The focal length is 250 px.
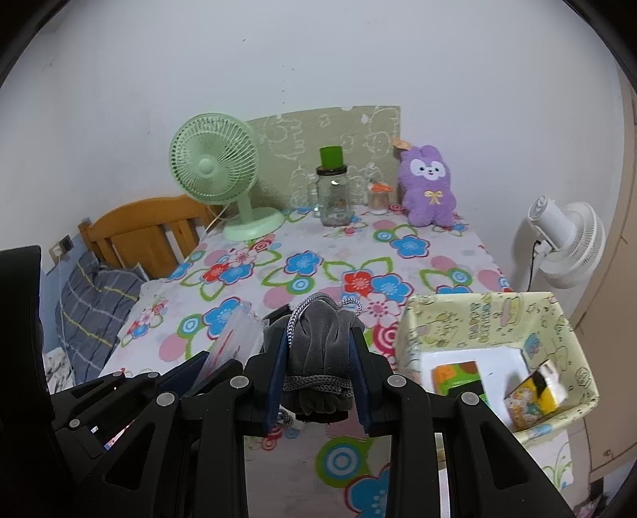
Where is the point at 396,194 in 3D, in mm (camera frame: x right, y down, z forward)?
(228, -225, 651)

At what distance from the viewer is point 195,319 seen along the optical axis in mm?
382

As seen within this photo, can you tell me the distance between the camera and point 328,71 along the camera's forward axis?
0.47 m

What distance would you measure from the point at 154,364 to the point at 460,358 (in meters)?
0.44

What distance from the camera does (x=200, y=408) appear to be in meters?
0.07

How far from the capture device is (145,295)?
2.165ft

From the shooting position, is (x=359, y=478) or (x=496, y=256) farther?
(x=496, y=256)

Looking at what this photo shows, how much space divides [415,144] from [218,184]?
1.660 ft

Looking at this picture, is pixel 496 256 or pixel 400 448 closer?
pixel 400 448

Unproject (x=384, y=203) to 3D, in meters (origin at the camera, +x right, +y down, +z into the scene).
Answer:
(0.176, -0.179, 0.599)

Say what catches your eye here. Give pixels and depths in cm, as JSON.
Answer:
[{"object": "pouch", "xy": [323, 339], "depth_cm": 11.4}]

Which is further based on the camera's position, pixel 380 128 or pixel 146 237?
pixel 146 237

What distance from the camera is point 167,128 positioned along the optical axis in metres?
0.58

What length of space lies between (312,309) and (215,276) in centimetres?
41.4

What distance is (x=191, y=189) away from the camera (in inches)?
18.95

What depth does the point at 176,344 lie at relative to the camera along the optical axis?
0.34 metres

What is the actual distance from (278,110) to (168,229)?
60.0 centimetres

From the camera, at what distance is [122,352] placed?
0.33 m
